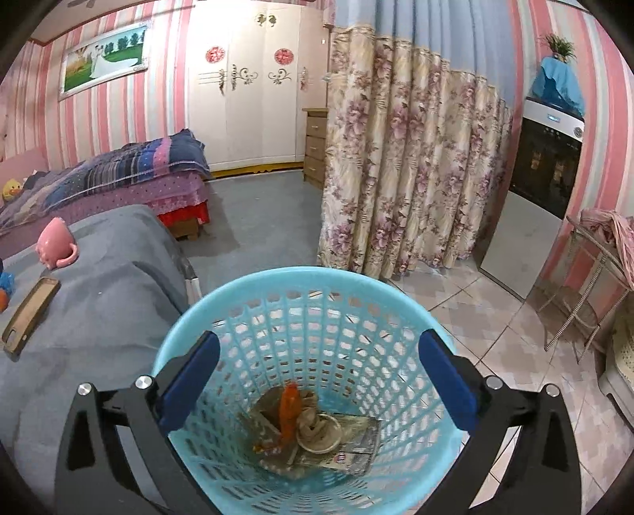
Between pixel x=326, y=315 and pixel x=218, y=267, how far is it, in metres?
0.943 metres.
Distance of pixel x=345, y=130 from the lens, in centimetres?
61.8 centimetres.
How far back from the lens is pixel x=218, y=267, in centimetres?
109.7 centimetres.
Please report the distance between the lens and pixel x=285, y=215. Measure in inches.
64.3 inches.
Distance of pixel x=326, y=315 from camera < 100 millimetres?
No.
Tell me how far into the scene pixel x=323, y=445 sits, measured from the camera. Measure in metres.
0.254 metres.
